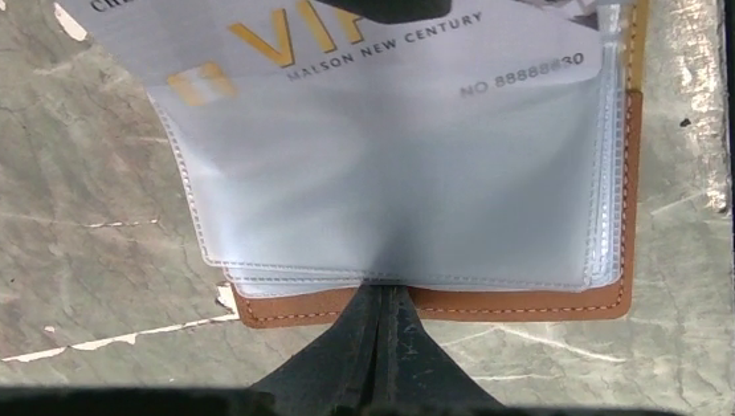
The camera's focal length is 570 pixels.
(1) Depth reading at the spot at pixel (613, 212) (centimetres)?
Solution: 12.5
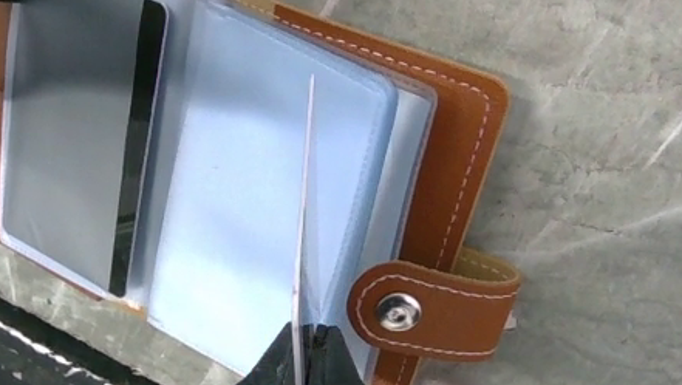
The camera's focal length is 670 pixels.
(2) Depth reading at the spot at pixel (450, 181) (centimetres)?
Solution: 15.2
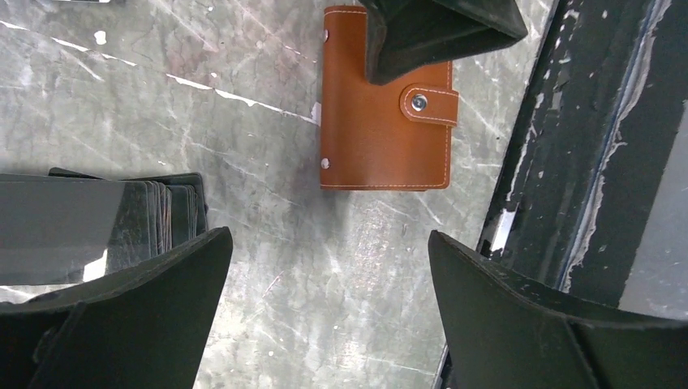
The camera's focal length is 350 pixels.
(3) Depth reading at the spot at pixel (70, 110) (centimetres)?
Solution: 19.0
